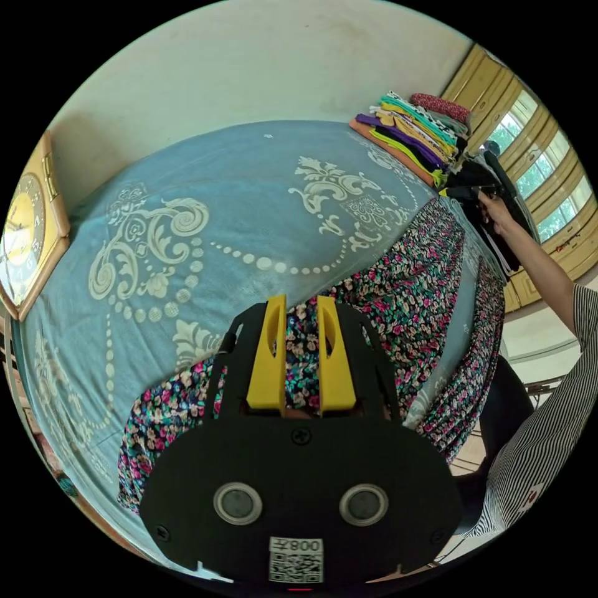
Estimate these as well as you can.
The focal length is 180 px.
Given the surface at (x=366, y=213) and the surface at (x=155, y=253), the farther one from the lens is the surface at (x=366, y=213).
The surface at (x=251, y=449) sits 4 centimetres from the camera.
Seen from the camera, of the surface at (x=162, y=375) and the surface at (x=158, y=304) the further one is the surface at (x=158, y=304).
Of the surface at (x=204, y=182) and the surface at (x=266, y=291), nearest the camera position is the surface at (x=266, y=291).
Straight-line distance, the surface at (x=158, y=304) to the surface at (x=162, y=375): 9 centimetres.
